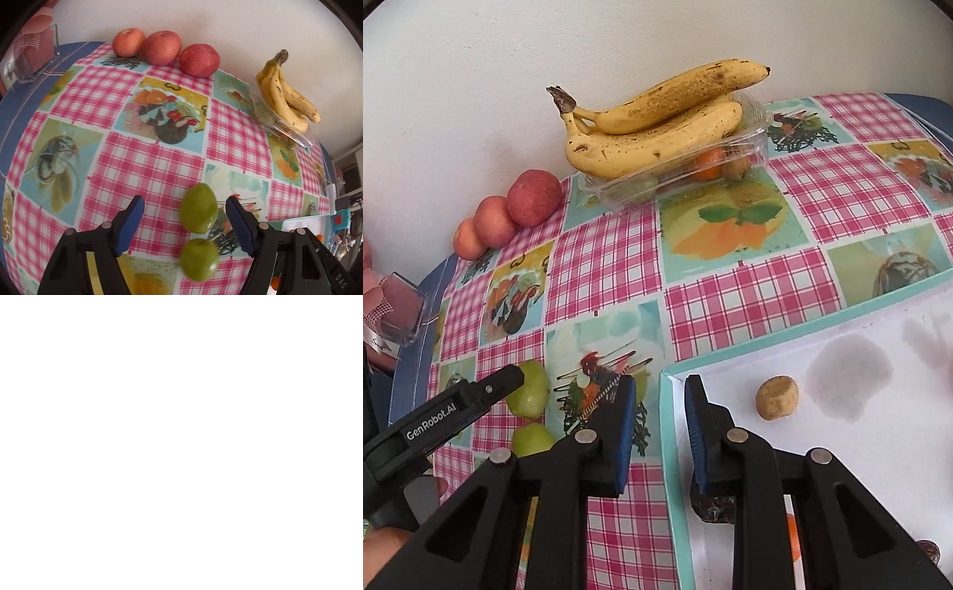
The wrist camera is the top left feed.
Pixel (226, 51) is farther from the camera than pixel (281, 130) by 32 millimeters.
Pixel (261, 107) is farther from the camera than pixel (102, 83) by 35 millimeters.
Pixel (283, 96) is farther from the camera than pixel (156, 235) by 42 millimeters.
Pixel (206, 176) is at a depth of 166 millimeters.
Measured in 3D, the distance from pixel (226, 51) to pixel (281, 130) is 214 millimeters.
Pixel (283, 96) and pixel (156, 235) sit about 269 millimeters from each other.
